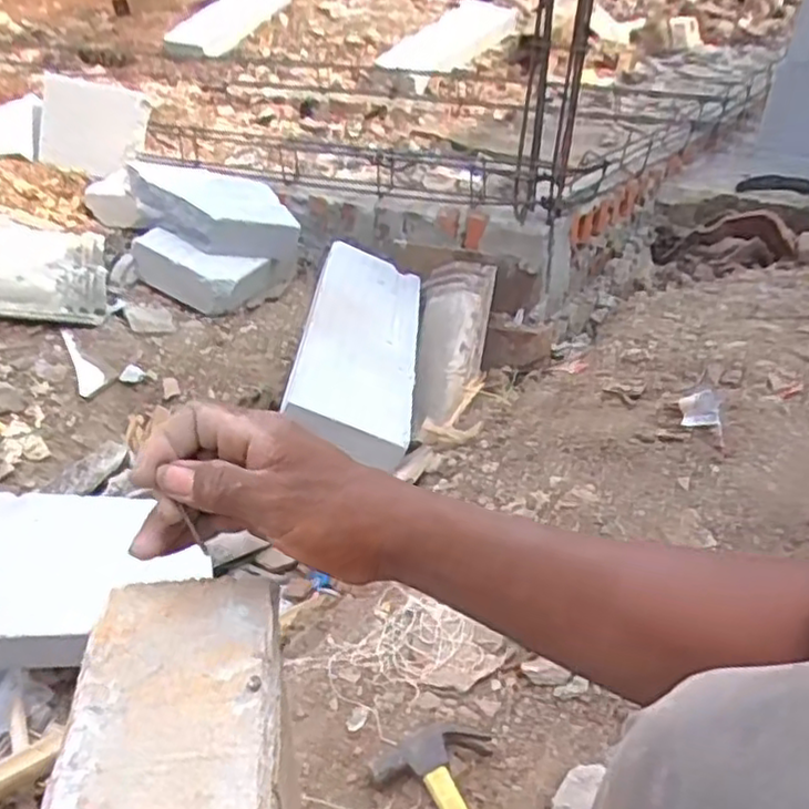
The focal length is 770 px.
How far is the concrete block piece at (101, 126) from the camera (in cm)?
171.0
